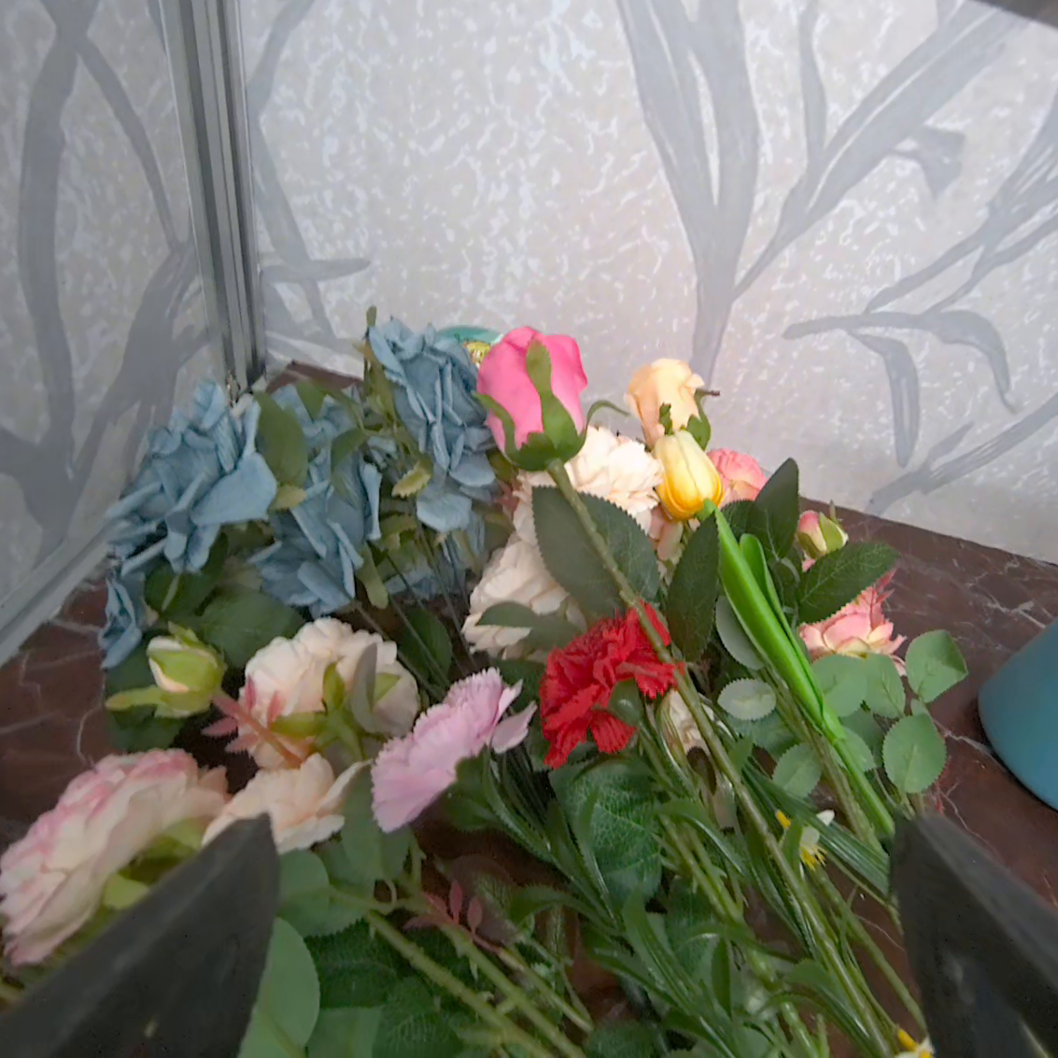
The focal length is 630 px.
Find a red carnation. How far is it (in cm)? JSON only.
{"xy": [610, 655], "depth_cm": 23.7}
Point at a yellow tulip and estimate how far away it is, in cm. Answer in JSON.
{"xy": [691, 487], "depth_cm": 31.9}
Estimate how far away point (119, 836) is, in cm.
21.5
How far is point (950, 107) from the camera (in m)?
0.423
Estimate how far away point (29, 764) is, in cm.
27.6
